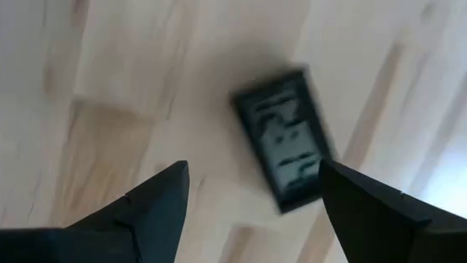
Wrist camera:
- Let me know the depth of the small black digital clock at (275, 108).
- 11.6cm.
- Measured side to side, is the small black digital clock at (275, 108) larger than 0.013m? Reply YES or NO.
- YES.
